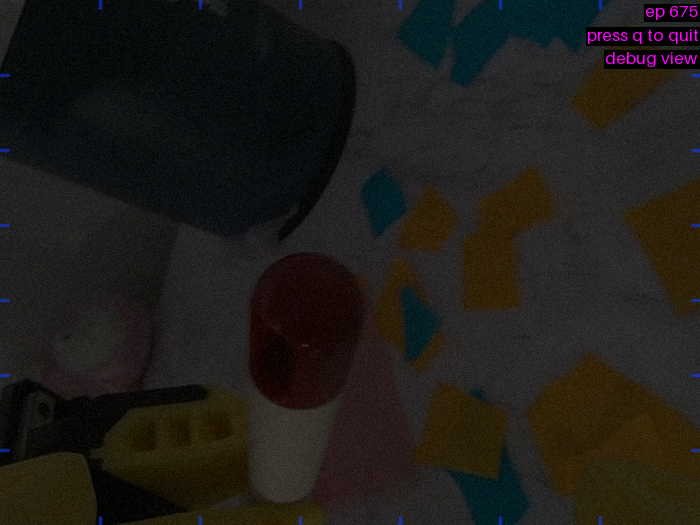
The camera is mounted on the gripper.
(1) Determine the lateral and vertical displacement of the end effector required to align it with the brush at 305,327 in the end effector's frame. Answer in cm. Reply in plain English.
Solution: 0.6 centimetres left and 1.2 centimetres up in the gripper's own frame.
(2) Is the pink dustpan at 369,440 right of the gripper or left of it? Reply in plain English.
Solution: Going by the photo, right.
